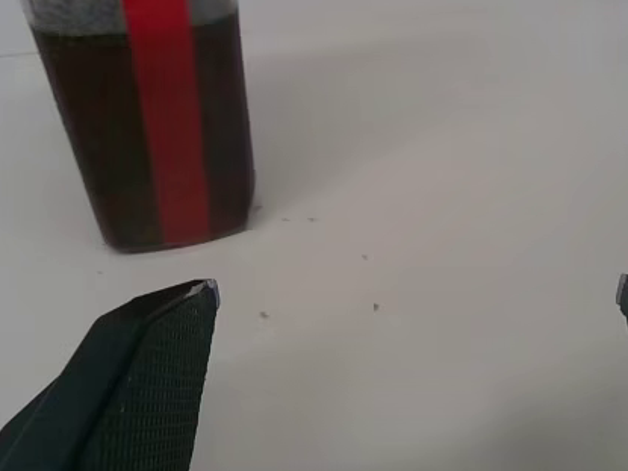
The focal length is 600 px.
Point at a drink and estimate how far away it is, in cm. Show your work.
Location: (96, 137)
Endpoints: (44, 67), (240, 50)
Size in pixels = √((240 - 44)² + (67 - 50)²) = 197 px
Physical size ≈ 4.2 cm
Distance from the camera = focal length · physical size / size in pixels = 600 · 4.2 / 197 = 12.8 cm
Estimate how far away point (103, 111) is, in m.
0.131
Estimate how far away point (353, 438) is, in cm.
11.7
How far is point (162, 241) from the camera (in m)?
0.155
